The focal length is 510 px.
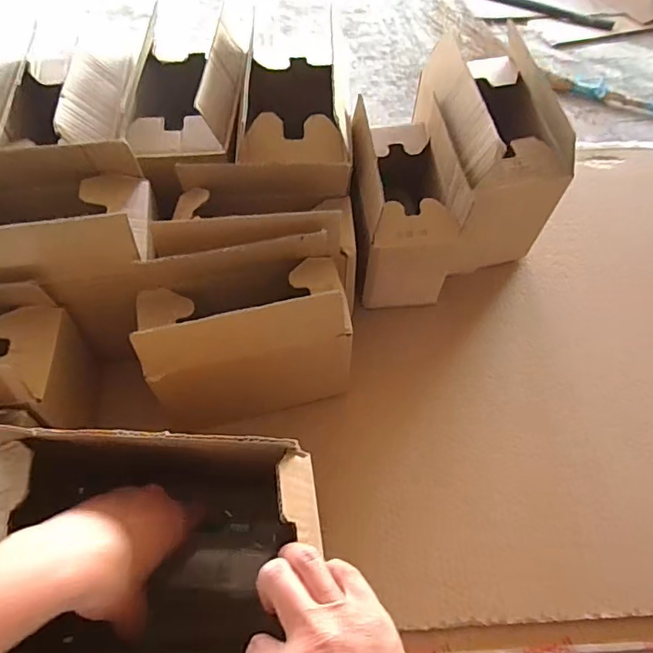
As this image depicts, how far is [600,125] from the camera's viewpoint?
87.10 inches

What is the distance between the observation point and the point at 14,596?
0.25 meters

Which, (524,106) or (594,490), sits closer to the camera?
(594,490)

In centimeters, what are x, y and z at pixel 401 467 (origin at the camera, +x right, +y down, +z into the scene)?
(8.3, 15.5, 56.4)

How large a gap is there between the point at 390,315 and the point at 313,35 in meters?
2.27

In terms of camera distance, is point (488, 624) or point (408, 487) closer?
point (488, 624)

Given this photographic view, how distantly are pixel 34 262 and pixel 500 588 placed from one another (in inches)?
20.68

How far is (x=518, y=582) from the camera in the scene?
1.608ft

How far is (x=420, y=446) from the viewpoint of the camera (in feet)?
1.89

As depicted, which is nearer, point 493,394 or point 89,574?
point 89,574

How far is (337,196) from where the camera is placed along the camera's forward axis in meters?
0.57

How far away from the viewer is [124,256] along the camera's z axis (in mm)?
464

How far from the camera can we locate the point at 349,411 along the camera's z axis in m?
0.59

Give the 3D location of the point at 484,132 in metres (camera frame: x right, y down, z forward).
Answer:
(0.169, -0.208, 0.530)

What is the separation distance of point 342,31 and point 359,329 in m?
2.31

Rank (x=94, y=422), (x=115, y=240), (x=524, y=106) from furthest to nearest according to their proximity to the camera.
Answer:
(x=524, y=106) → (x=94, y=422) → (x=115, y=240)

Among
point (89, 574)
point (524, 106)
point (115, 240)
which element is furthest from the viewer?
point (524, 106)

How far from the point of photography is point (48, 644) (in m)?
0.44

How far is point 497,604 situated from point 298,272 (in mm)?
366

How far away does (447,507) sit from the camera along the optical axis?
53.9 centimetres

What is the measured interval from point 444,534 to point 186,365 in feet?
1.02

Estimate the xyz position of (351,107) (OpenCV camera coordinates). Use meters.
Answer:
(0.104, -0.902, 2.045)

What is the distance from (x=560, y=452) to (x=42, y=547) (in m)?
0.50
